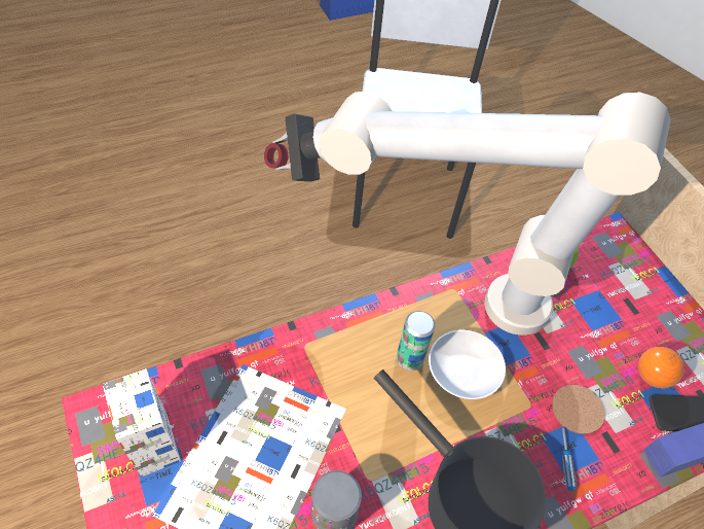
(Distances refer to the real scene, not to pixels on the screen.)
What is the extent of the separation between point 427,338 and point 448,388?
0.421ft

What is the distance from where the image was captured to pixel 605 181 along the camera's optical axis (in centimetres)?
89.4

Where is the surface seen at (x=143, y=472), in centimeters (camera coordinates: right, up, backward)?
(-34.2, -34.1, -101.7)

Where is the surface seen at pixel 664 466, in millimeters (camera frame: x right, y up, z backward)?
(536, -346, -1064)

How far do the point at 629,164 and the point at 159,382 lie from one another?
33.51 inches

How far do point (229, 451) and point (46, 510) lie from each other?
1081 millimetres

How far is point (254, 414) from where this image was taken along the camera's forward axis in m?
1.103

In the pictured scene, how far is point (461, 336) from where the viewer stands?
1199mm

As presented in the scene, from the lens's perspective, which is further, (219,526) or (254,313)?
(254,313)

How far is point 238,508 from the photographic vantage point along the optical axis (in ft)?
3.299

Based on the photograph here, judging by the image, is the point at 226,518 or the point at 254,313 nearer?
the point at 226,518

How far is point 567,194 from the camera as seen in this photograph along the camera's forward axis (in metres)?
0.982

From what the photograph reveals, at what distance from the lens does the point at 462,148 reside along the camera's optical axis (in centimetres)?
98.5

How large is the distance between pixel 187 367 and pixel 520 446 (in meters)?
0.617

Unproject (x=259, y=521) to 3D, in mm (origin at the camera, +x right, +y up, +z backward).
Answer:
(-149, -412, -996)

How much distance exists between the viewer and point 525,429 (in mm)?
1119

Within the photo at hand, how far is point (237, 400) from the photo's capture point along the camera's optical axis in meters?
1.116

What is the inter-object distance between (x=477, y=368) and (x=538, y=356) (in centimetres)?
12.9

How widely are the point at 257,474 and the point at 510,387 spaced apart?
1.599ft

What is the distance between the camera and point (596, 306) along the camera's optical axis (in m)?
1.290
